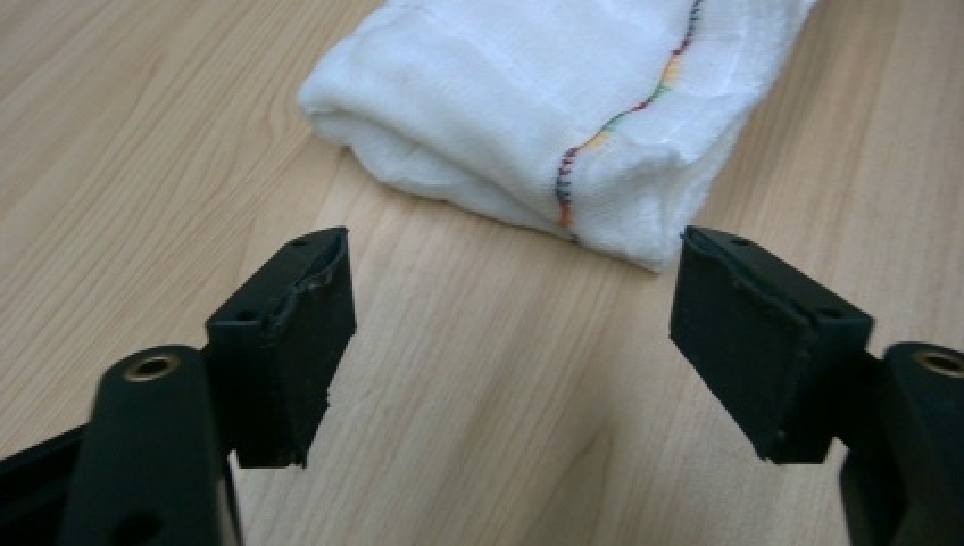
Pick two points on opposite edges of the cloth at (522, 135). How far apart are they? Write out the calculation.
True size ≈ 13.6 cm
Opposite edges: (321, 135), (735, 135)
Size in pixels = 735 - 321 = 414 px
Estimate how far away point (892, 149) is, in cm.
15.5
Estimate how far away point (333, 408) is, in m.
0.142
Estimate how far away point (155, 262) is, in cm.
17.2
